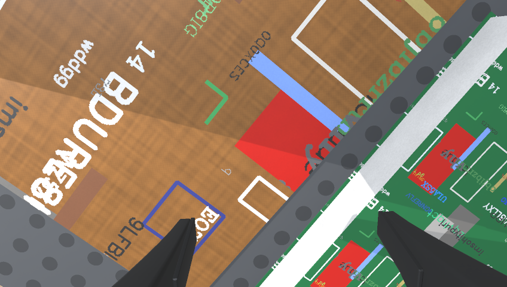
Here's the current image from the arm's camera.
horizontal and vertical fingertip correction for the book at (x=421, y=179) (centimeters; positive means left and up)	(-5.9, +0.3)
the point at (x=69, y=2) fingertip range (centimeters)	14.1
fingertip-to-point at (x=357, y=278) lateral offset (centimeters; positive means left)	-3.6
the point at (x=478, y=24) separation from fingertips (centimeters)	13.4
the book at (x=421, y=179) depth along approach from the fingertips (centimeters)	3.3
